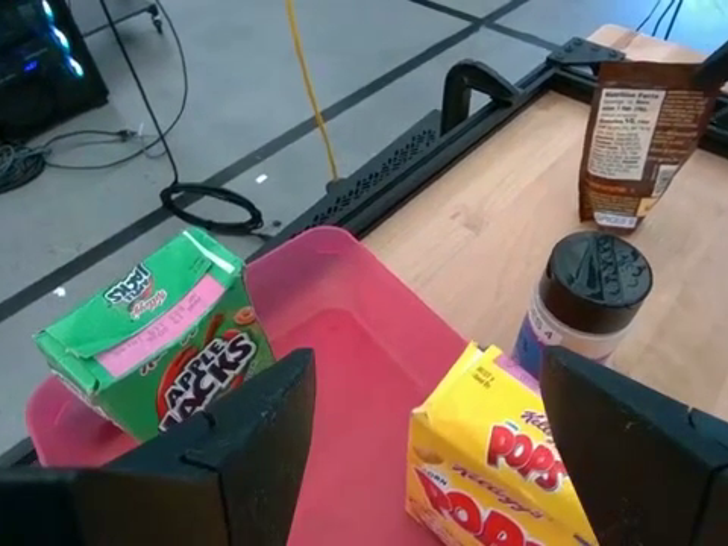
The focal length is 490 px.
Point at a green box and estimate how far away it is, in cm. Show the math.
Location: (158, 346)
Edge pixels: (83, 399), (244, 286)
Span in pixels = √((244 - 83)² + (399 - 286)²) = 197 px
Real span ≈ 7.3 cm
Distance = focal length × real span / span in pixels = 490 × 7.3 / 197 = 18.2 cm
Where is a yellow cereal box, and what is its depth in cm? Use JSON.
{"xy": [492, 498], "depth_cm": 16.7}
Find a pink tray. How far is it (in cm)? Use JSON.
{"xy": [337, 308], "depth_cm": 33.3}
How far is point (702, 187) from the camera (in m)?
0.410
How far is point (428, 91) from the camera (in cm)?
208.2
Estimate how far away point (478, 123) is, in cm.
44.1
